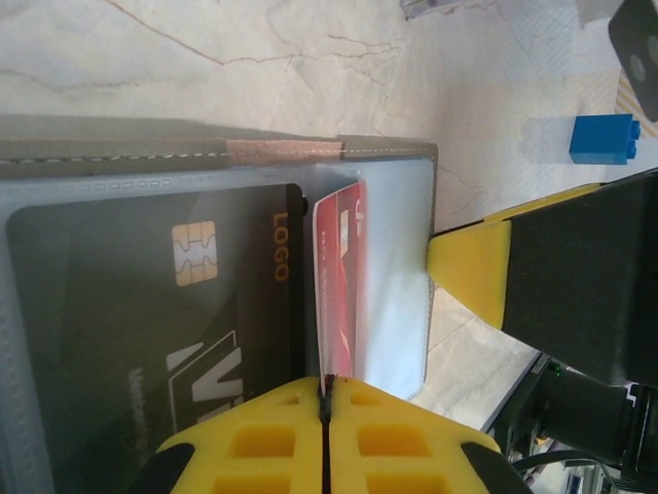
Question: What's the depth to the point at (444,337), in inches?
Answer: Looks like 7.8 inches.

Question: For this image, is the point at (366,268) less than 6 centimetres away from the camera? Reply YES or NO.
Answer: NO

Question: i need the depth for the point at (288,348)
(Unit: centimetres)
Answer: The depth is 9.9 centimetres.

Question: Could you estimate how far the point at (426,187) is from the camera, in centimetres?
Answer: Estimated at 14.7 centimetres.

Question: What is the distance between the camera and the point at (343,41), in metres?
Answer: Somewhere near 0.112 metres.

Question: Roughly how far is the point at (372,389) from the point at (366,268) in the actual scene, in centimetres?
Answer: Around 4.9 centimetres, point to point.

